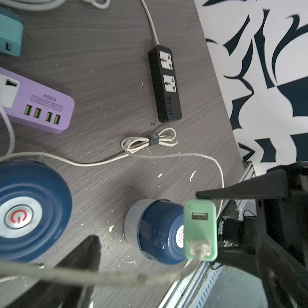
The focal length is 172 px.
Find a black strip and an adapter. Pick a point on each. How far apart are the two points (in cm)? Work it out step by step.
Black strip: pixel (164, 82), depth ≈ 38.4 cm
Adapter: pixel (200, 229), depth ≈ 12.6 cm
Difference in the image plane ≈ 19.7 cm
Depth difference = 38.4 − 12.6 = 25.8 cm
Straight-line distance = √(difference in the image plane² + depth difference²) = √(19.7² + 25.8²) = 32.5 cm
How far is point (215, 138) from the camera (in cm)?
56.8
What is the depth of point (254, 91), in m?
0.616
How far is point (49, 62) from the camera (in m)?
0.259
